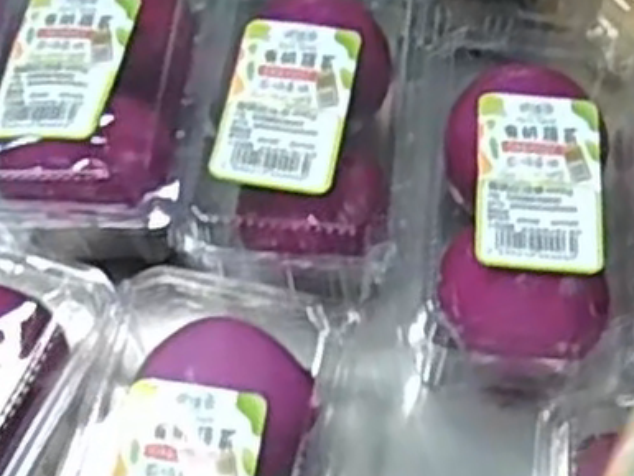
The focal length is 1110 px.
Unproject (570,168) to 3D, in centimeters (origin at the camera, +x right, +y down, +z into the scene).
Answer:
(11.4, -3.1, 49.7)

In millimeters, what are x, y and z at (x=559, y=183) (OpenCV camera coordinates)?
(108, -24, 494)

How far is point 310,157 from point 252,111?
0.118 feet

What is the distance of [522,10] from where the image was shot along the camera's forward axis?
59.1 cm

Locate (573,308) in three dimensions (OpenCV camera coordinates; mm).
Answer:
(113, 31, 487)

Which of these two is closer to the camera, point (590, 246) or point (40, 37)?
point (590, 246)

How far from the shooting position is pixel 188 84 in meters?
0.539

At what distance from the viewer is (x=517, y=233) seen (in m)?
0.483

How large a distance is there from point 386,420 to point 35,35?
24.5 cm

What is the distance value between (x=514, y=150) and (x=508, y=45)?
99 mm

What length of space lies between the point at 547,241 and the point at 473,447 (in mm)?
103

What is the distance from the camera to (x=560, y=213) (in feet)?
1.597

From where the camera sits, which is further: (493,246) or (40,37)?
(40,37)

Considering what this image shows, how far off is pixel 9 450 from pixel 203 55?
0.702ft

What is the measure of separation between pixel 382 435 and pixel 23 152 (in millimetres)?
209

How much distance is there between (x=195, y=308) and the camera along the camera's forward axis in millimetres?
514

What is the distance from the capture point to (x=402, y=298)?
50.2 centimetres

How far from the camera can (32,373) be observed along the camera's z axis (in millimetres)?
451

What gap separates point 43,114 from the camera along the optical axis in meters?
0.506

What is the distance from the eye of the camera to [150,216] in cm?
50.6
